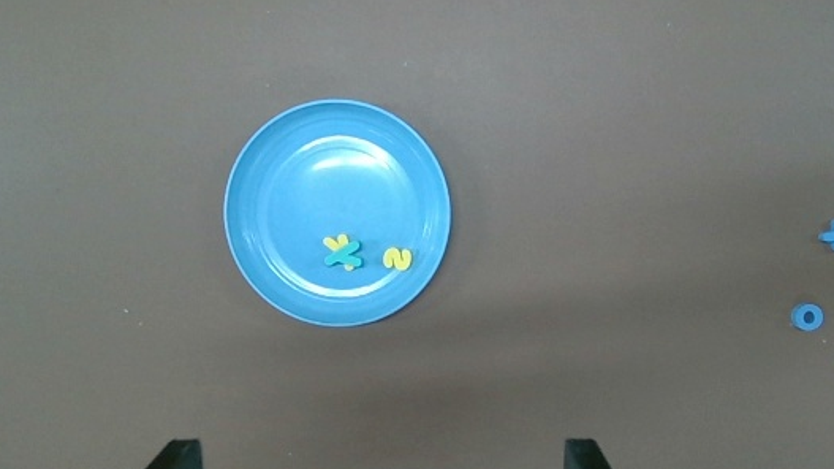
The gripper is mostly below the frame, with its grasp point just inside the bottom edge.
Query: pointing line of jaws within 2 in of the blue plate near (x=336, y=183)
(yes/no)
Result: No
Query: How far from the camera would you say the blue plate near (x=336, y=183) is?
Result: About 21.6 in
